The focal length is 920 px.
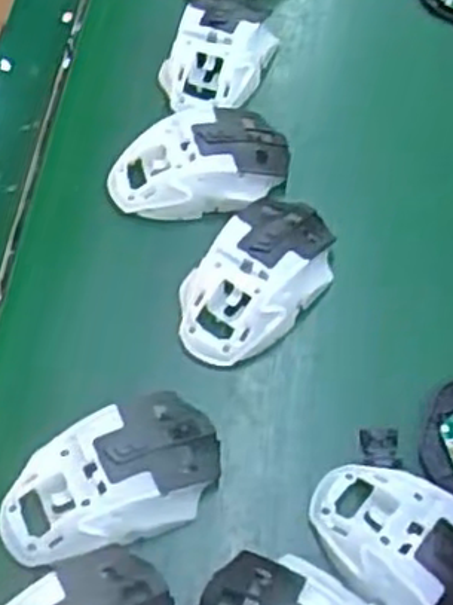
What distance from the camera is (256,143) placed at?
1.904 ft

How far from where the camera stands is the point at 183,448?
1.607 feet

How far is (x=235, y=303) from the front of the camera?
536 millimetres

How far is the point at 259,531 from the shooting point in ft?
1.613

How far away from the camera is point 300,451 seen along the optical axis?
1.679ft

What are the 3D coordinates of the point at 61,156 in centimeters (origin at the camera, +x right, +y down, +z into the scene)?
(-11.0, -9.7, 61.0)

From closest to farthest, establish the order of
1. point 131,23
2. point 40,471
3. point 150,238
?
point 40,471 → point 150,238 → point 131,23

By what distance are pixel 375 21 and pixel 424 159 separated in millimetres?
111

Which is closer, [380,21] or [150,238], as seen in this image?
[150,238]

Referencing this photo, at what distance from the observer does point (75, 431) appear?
1.581 ft

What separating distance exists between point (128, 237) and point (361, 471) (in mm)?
209

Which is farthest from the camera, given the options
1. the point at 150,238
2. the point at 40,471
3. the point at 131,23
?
the point at 131,23

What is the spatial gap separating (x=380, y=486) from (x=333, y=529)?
0.107 ft

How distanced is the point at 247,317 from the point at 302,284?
38 millimetres

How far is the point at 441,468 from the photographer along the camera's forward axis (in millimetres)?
508

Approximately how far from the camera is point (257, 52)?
2.051ft

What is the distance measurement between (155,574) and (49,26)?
39.5 cm

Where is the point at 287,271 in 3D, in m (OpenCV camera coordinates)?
(0.035, -0.018, 0.530)

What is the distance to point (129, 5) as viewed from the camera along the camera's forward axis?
672mm

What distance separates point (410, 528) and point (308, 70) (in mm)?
339

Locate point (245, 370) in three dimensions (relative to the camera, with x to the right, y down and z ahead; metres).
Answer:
(0.011, 0.039, 0.536)

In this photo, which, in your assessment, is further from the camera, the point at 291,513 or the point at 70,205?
the point at 70,205

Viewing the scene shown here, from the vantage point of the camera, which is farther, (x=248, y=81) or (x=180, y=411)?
(x=248, y=81)
